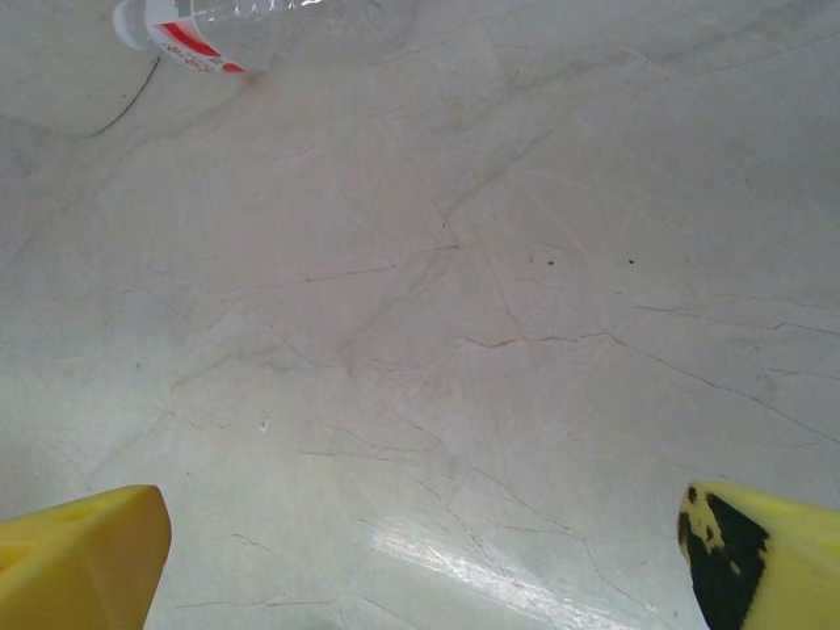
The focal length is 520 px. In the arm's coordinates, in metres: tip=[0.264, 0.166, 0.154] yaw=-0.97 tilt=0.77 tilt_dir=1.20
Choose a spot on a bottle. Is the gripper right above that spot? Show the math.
Bottle: pixel (214, 36)
Going straight down, the gripper lands at: (586, 444)
Error right in the picture ≈ -0.181 m
Error up in the picture ≈ 0.224 m
Picture right, in the arm's axes = (cos(yaw), sin(yaw)) = (cos(-0.97), sin(-0.97)) = (0.565, -0.825)
Picture up, in the arm's axes = (-sin(yaw), cos(yaw)) = (0.825, 0.565)
Move = error right × picture right + error up × picture up = -0.181 × (0.565, -0.825) + 0.224 × (0.825, 0.565) = (0.083, 0.276) m
Goal = tip + move = (0.264, 0.166) + (0.083, 0.276) = (0.347, 0.442) m
Distance to move = √(0.083² + 0.276²) = 0.288 m
Lined up (within 0.02 m)? 0.288 ≥ 0.02, so no
